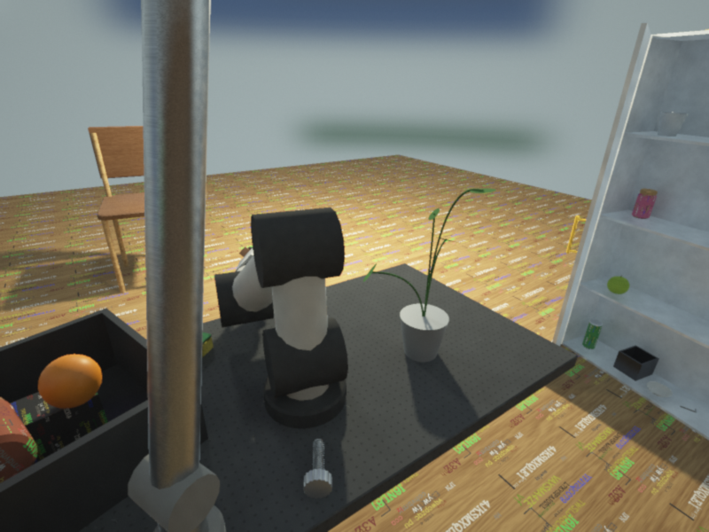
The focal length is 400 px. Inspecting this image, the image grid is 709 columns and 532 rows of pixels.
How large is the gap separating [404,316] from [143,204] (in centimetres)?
198.0

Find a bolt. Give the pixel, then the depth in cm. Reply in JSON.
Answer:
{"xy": [317, 476], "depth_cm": 52.1}

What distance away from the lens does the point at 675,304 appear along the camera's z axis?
1.56m

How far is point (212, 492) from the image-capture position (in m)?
0.42

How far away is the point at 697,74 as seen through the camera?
138.4 centimetres

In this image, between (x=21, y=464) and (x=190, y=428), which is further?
(x=21, y=464)

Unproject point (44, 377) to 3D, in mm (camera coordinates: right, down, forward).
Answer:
(-422, 152, 539)

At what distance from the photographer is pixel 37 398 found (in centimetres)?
59.0

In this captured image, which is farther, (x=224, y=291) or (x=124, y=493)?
(x=224, y=291)

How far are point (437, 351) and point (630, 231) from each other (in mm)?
1368

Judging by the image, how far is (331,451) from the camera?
600 millimetres

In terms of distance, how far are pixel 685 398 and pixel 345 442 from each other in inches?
64.06

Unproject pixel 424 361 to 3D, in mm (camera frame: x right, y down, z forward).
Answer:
(140, 191, 794)

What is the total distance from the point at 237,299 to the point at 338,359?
24.6cm

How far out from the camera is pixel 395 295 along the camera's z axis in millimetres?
1039

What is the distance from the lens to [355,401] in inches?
27.37

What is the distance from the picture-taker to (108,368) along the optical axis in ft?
2.48

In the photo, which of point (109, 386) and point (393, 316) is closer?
point (109, 386)
